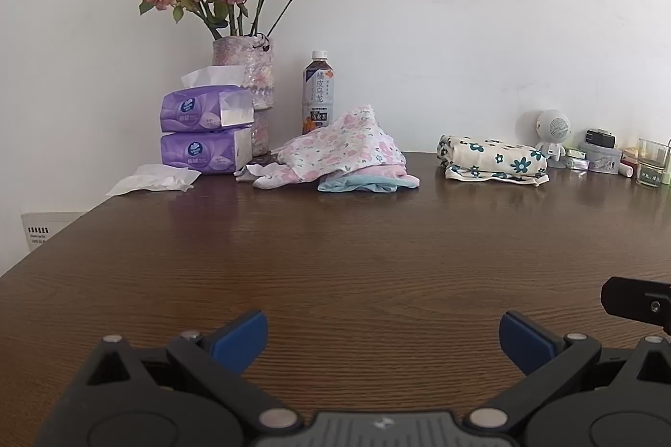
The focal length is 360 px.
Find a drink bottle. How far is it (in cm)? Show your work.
Position in the image: (319, 93)
Edges: (302, 92), (334, 93)
Span in the image = √((334 - 302)² + (93 - 92)²) = 32 px
Physical span ≈ 6.3 cm
Depth = focal length · physical span / span in the image = 360 · 6.3 / 32 = 70.9 cm
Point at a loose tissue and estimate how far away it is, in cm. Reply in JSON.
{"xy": [154, 180], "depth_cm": 45.9}
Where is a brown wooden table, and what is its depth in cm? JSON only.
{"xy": [385, 247], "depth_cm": 31.5}
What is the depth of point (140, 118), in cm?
69.2
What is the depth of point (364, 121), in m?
0.544
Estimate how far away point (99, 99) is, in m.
0.655
